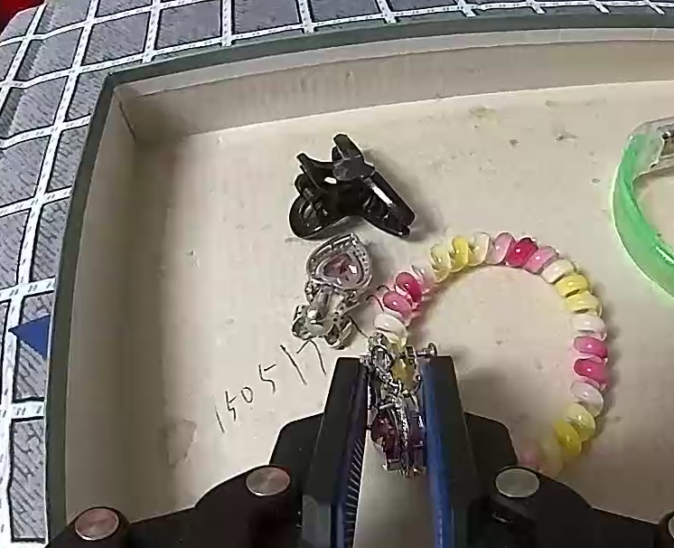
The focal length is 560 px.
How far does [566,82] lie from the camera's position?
0.663 ft

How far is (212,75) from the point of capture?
18.1cm

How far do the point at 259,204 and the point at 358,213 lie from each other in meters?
0.034

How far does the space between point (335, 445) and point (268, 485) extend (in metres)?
0.015

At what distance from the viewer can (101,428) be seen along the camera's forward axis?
12.6 cm

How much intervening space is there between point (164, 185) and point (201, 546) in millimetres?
140

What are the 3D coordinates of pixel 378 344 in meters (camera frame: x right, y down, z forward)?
(0.010, 0.018, 0.139)

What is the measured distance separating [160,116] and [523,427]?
15.6 cm

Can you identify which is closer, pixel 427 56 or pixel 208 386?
pixel 208 386

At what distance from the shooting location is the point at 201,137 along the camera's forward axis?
0.196m

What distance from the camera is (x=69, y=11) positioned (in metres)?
0.271

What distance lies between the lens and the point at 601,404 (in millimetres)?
128

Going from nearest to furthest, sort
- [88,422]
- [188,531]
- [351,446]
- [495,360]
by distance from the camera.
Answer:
1. [188,531]
2. [351,446]
3. [88,422]
4. [495,360]

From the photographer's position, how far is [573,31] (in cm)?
18.4

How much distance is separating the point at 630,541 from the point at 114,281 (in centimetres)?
14.3

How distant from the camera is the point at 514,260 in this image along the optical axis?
0.154 meters

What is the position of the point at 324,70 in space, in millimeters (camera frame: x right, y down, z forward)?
(-5, -71, 186)

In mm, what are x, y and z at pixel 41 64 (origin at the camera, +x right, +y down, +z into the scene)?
(-157, -104, 246)

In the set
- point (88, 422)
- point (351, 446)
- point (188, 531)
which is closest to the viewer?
point (188, 531)

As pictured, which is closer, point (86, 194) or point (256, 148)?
point (86, 194)

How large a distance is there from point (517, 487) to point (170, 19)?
26.9 centimetres

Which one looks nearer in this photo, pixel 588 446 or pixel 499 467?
pixel 499 467

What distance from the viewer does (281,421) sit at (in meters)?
0.137
